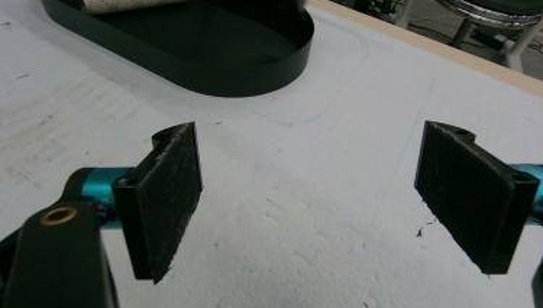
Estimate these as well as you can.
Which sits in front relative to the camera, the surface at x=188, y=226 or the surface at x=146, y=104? The surface at x=188, y=226.
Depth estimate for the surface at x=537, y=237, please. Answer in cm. Around 20.1 centimetres.
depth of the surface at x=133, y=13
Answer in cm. Around 33.6 centimetres.
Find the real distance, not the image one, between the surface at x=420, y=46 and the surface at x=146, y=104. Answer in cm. Around 30.7 centimetres.
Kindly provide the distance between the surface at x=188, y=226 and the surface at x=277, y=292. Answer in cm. Around 6.4 centimetres.
